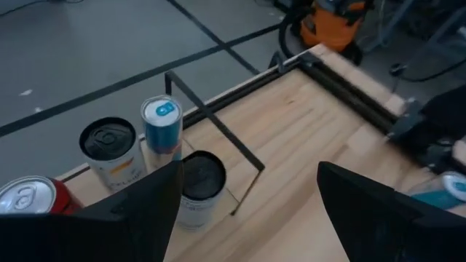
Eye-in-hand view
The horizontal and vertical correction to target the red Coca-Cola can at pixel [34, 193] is 209 millimetres left and 81 millimetres down.
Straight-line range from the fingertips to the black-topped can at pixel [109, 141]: 194 millimetres.
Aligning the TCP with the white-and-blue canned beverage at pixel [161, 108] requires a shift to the left.
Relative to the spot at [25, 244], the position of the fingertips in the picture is higher.
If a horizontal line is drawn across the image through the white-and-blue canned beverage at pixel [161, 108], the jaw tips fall below it.
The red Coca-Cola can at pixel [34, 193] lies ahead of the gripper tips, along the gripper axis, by 100 millimetres.
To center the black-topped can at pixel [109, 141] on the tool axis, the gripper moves 140 millimetres left and 36 millimetres down.
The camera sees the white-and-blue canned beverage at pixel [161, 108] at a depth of 305 millimetres.
